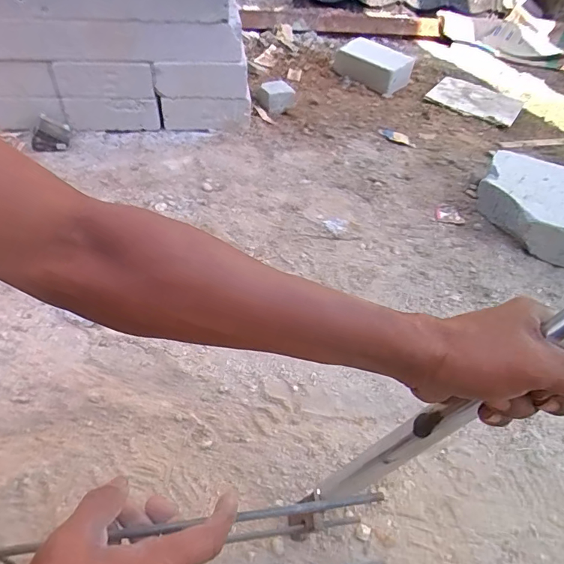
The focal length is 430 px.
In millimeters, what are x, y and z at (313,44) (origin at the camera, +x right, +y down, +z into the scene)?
(96, -714, 1308)

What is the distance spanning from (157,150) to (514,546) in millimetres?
876

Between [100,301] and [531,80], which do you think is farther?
[531,80]

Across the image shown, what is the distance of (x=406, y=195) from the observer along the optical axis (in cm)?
83.9

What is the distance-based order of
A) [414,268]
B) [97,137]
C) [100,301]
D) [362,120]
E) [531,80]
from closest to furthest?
[100,301] < [414,268] < [97,137] < [362,120] < [531,80]

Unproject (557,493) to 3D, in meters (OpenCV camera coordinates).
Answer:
(0.313, 0.241, 0.494)

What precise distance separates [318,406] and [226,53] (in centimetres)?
70.0

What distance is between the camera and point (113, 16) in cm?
78.4

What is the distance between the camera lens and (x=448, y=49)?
1.37m

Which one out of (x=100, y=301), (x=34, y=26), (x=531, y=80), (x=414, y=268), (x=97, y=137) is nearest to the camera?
(x=100, y=301)

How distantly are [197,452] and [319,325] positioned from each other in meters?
0.29

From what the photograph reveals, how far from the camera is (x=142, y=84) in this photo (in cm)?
88.0

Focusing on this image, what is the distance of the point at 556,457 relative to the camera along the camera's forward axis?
1.722 feet

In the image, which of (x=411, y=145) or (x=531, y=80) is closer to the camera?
(x=411, y=145)

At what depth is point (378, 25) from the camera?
1.33 metres

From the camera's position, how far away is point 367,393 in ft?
1.85

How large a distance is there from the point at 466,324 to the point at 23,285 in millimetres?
293

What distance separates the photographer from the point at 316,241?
0.74 metres

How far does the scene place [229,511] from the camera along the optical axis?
0.31 meters

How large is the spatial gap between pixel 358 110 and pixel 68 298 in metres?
0.95

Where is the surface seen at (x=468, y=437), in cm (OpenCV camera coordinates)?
(22.9, 19.1, 53.3)

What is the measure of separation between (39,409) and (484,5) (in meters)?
1.78

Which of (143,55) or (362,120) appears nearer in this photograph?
(143,55)
